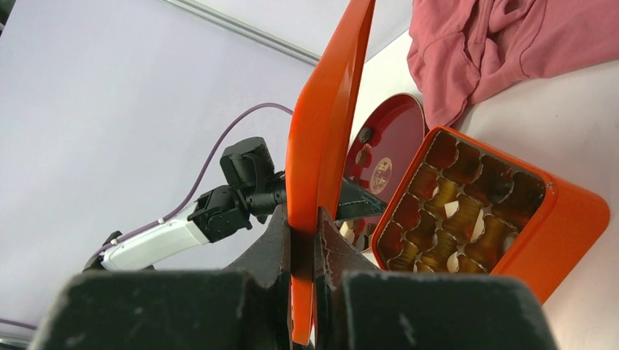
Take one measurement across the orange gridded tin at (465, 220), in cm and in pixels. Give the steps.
Real span ≈ 19.8 cm
Edge pixels: (396, 189), (571, 268)
Span in pixels = √((571 - 396)² + (268 - 189)²) = 192 px
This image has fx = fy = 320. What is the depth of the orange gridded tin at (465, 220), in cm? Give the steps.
Depth = focal length · real span / span in pixels = 320 · 19.8 / 192 = 33.0 cm
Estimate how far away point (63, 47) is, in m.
0.852
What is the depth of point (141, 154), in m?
0.900
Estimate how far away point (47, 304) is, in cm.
84.0
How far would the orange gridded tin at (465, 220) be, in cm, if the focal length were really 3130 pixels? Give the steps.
Depth = focal length · real span / span in pixels = 3130 · 19.8 / 192 = 322.8 cm
